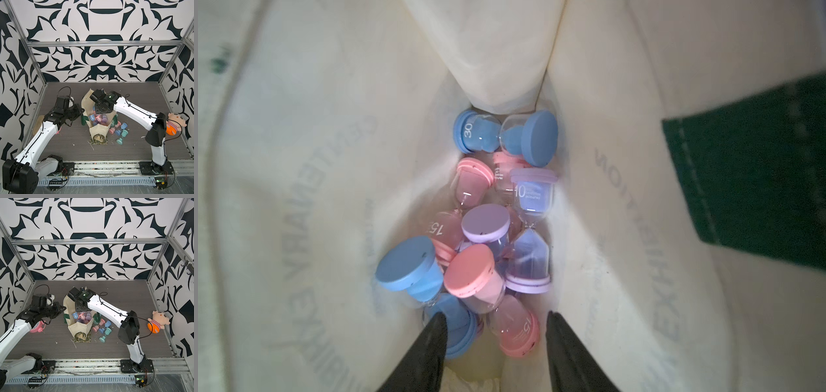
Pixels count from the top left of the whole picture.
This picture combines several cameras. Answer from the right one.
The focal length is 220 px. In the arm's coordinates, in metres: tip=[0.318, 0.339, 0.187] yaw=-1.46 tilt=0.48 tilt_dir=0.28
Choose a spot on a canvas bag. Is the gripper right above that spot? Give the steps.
Canvas bag: pixel (299, 169)
Where the gripper would land: (514, 260)
Error right in the picture ≈ -0.087 m
Error up in the picture ≈ 0.060 m
Picture right, in the arm's axes = (cos(yaw), sin(yaw)) = (cos(-1.46), sin(-1.46)) = (0.111, -0.994)
Picture up, in the arm's axes = (-sin(yaw), cos(yaw)) = (0.994, 0.111)
Move = error right × picture right + error up × picture up = -0.087 × (0.111, -0.994) + 0.060 × (0.994, 0.111) = (0.050, 0.093) m
Target = tip + move = (0.318, 0.339) + (0.050, 0.093) = (0.368, 0.432) m
Distance to move = √(0.050² + 0.093²) = 0.106 m
Lined up (within 0.02 m)? 0.106 ≥ 0.02, so no
